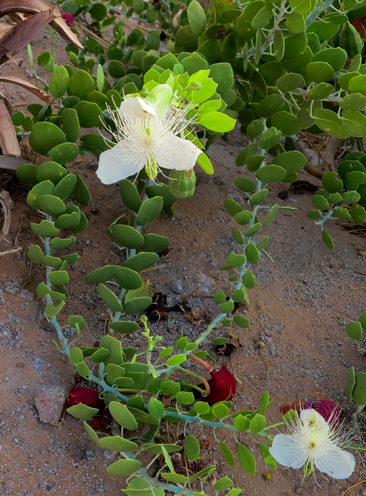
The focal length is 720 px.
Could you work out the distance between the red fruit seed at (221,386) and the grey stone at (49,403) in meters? 0.108 metres
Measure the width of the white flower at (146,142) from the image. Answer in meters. 0.054 metres
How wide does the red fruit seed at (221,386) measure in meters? 0.019 metres
